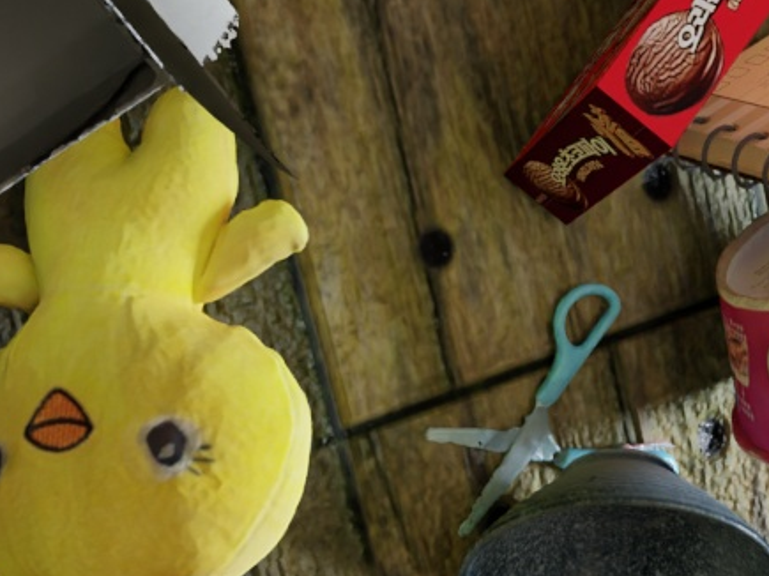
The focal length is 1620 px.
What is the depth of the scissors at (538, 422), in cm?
72.4
